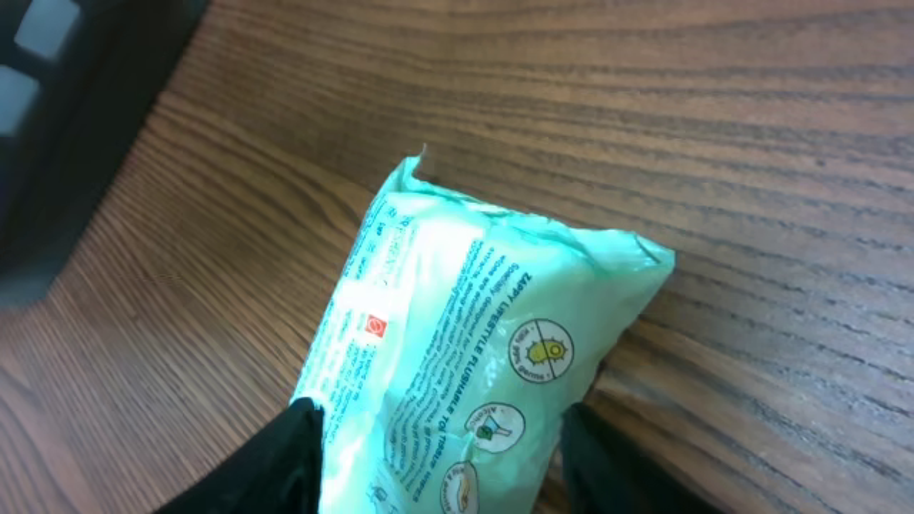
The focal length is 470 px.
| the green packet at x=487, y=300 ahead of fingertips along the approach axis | 1.4 centimeters. |
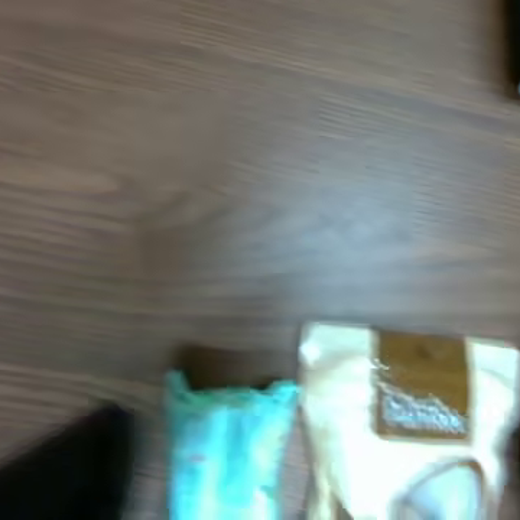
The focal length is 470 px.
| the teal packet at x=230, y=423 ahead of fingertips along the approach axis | 12.8 centimeters. |
